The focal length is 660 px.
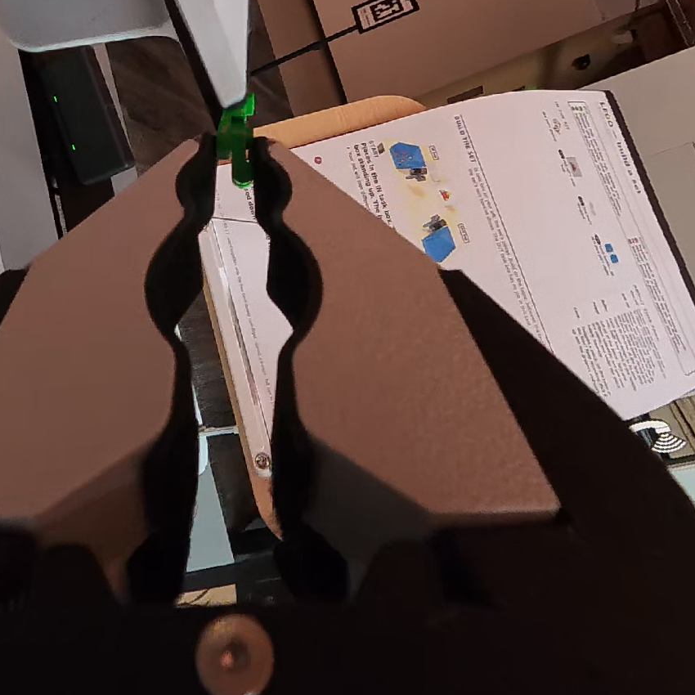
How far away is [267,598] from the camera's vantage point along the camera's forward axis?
46.8 cm

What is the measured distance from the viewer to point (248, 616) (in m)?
0.059

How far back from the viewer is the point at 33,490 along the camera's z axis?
0.067 metres

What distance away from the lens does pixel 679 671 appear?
65mm
